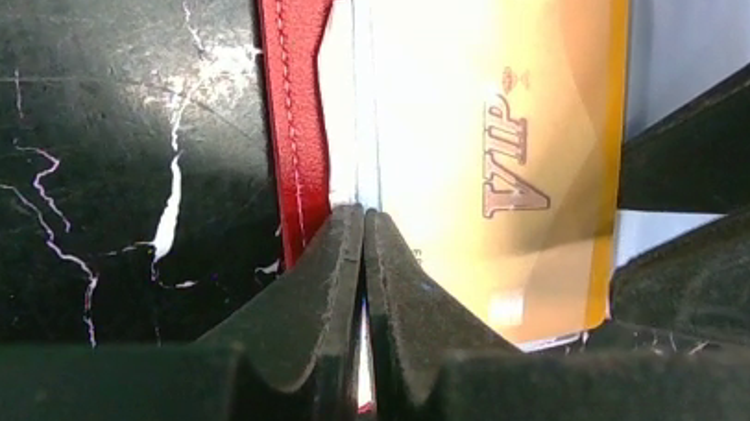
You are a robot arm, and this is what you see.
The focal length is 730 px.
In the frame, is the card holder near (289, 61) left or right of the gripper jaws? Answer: left
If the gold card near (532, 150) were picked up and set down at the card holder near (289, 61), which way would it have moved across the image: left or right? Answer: left
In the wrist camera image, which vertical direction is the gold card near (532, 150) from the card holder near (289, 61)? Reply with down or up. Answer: down
